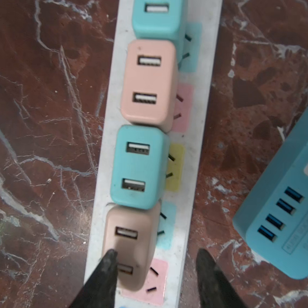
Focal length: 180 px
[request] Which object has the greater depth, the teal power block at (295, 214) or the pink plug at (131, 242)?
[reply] The teal power block.
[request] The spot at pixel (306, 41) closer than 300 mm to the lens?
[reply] Yes.
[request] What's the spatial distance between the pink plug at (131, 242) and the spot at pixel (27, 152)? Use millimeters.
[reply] Approx. 158 mm.
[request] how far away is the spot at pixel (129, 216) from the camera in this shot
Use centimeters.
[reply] Approx. 9.7 cm.
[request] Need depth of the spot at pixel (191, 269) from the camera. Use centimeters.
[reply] Approx. 16.8 cm.
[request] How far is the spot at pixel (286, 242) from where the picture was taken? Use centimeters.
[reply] Approx. 12.8 cm.
